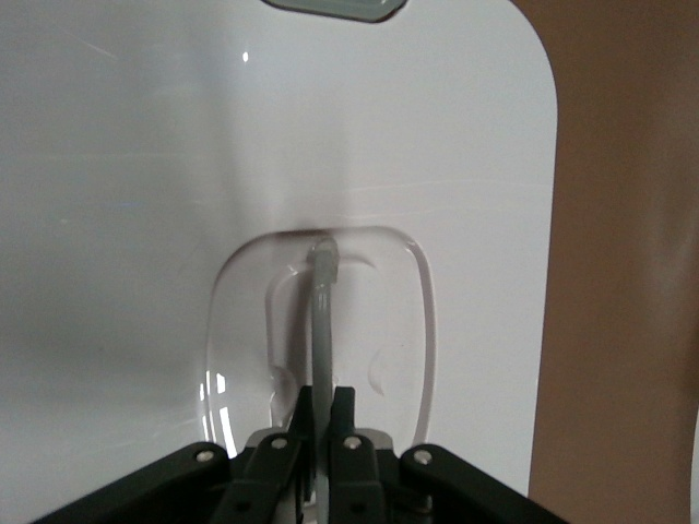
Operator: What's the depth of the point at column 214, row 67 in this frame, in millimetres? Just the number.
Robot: 149
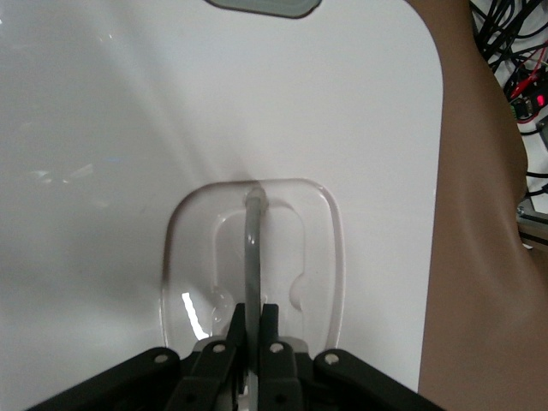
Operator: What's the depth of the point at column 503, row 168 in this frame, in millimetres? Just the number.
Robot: 497
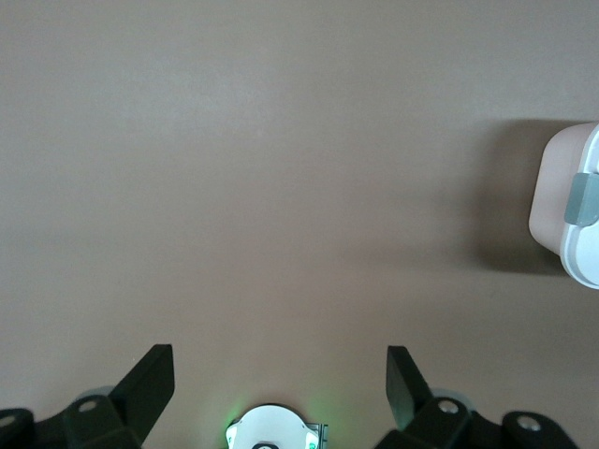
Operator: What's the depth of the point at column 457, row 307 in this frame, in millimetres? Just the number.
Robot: 655
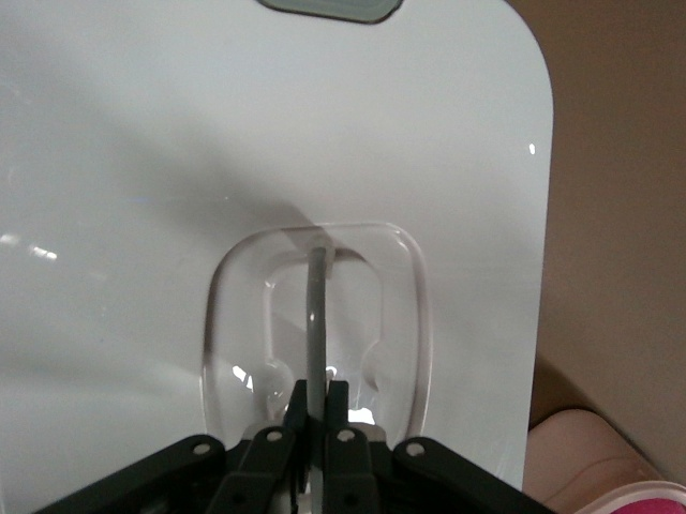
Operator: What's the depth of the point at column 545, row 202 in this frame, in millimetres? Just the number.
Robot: 183
